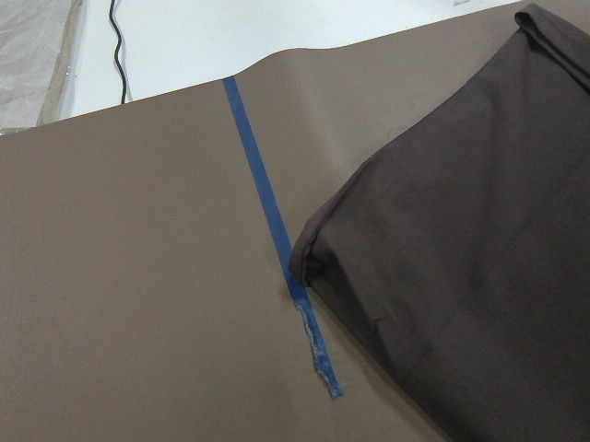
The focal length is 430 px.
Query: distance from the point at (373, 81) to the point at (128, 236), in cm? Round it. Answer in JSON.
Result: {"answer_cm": 22}
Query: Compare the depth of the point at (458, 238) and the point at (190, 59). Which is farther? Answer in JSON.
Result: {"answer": "point at (190, 59)"}
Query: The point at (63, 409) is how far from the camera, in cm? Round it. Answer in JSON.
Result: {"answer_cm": 24}
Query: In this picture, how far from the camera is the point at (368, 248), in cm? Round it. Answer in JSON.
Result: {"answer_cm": 27}
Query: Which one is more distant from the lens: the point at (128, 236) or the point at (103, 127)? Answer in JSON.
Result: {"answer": "point at (103, 127)"}
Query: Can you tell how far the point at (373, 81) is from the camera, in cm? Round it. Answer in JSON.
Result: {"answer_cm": 34}
